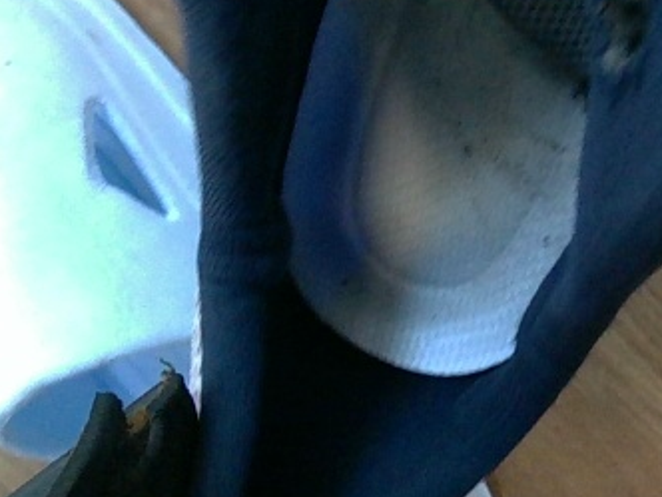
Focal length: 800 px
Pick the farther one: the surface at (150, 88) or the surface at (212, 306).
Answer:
the surface at (150, 88)
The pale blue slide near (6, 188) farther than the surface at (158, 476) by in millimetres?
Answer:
107 millimeters
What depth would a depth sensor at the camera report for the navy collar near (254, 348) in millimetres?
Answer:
98 millimeters
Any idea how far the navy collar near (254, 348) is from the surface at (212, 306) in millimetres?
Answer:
7 millimeters
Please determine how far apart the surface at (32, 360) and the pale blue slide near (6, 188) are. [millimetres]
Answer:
40 millimeters
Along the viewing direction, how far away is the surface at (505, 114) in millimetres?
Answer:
136 millimeters
